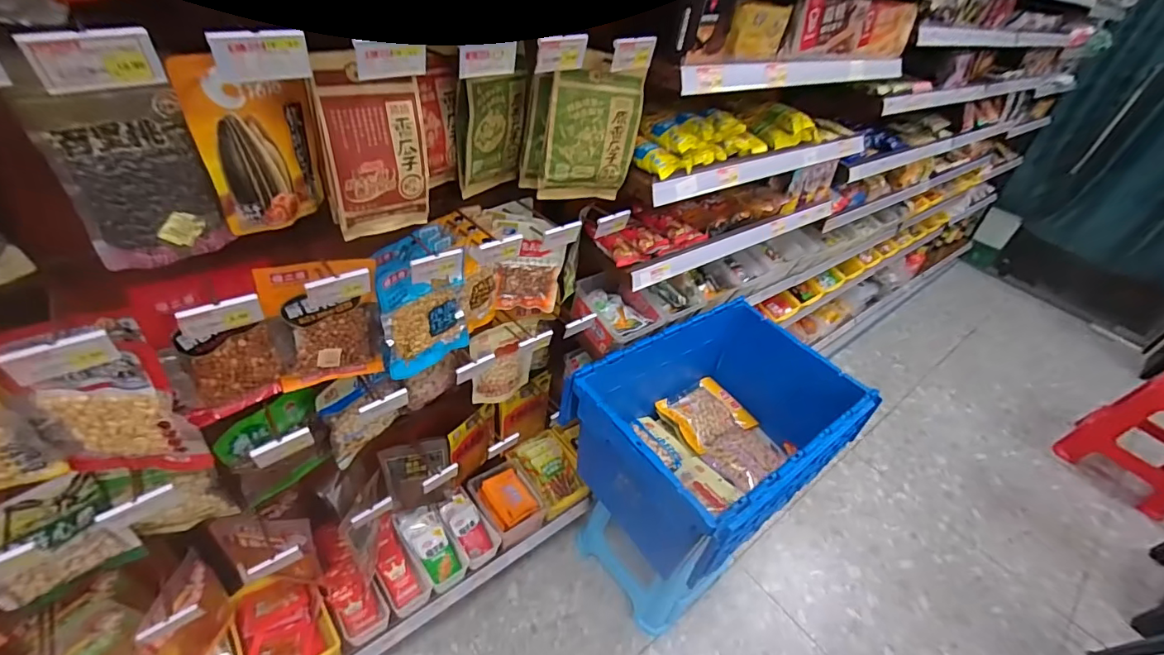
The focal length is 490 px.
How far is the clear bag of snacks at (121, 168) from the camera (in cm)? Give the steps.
Edges: (84, 93), (159, 267)
Physical size ≈ 20.9 cm
Size in the image = √((159 − 84)² + (267 − 93)²) = 189 px
Depth = focal length × physical size / size in the image = 490 × 20.9 / 189 = 54.2 cm
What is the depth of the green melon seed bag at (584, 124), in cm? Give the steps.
Edges: (602, 51), (580, 198)
Physical size ≈ 26.1 cm
Size in the image = √((602 − 580)² + (198 − 51)²) = 149 px
Depth = focal length × physical size / size in the image = 490 × 26.1 / 149 = 85.8 cm
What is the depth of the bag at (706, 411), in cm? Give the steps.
Edges: (655, 403), (758, 423)
Physical size ≈ 27.3 cm
Size in the image = √((758 − 655)² + (423 − 403)²) = 105 px
Depth = focal length × physical size / size in the image = 490 × 27.3 / 105 = 127.4 cm
